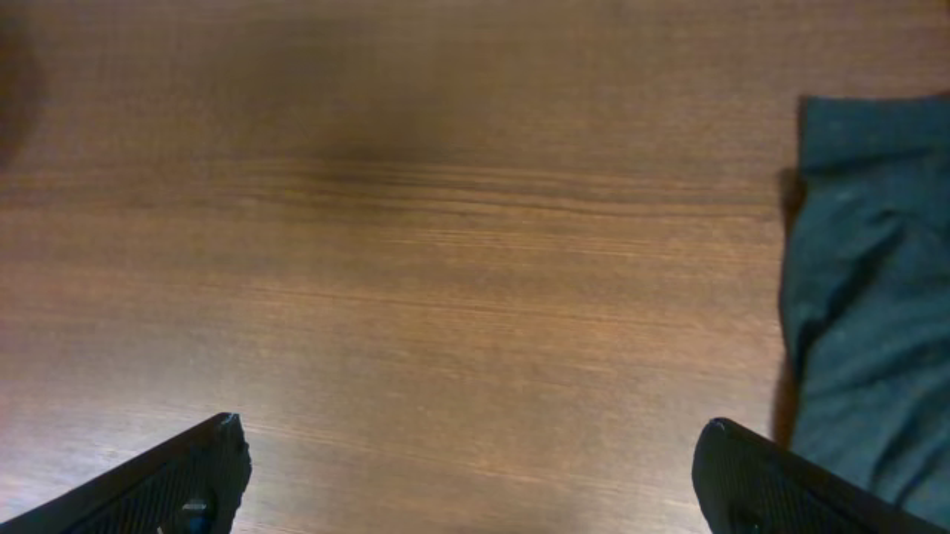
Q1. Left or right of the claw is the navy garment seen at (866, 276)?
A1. Right

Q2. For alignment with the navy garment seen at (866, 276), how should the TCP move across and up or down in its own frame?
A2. Right by 23.2 centimeters / down by 5.2 centimeters

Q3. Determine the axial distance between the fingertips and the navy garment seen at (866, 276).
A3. 18.3 centimeters

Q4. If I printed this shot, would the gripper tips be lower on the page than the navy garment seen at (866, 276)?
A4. Yes

